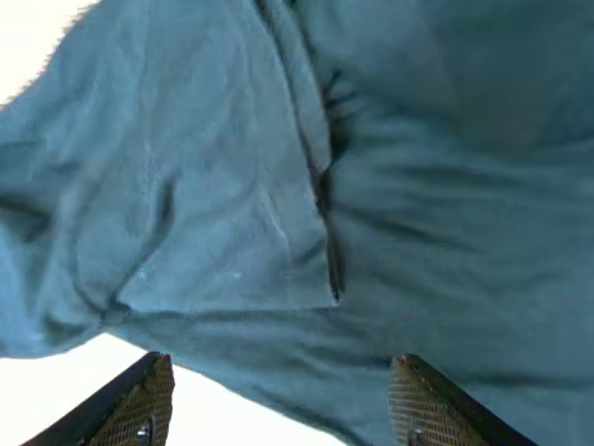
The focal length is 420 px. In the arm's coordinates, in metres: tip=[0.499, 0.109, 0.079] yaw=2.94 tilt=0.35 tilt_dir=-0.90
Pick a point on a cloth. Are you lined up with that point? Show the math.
Cloth: pixel (387, 186)
Where the gripper would land: (337, 263)
Gap right in the image ~ 0.018 m
Gap up in the image ~ 0.034 m
Image right, in the arm's axes = (cos(yaw), sin(yaw)) = (cos(2.94), sin(2.94)) = (-0.980, 0.200)
Image up, in the arm's axes = (-sin(yaw), cos(yaw)) = (-0.200, -0.980)
Move = gap right * image right + gap up * image up = 0.018 * (-0.980, 0.200) + 0.034 * (-0.200, -0.980) = (-0.024, -0.030) m
Goal = tip + move = (0.499, 0.109) + (-0.024, -0.030) = (0.475, 0.079) m
Distance to move = sqrt((-0.024)**2 + (-0.030)**2) = 0.038 m
Lined up (within 0.02 m)? 0.038 >= 0.02, so no
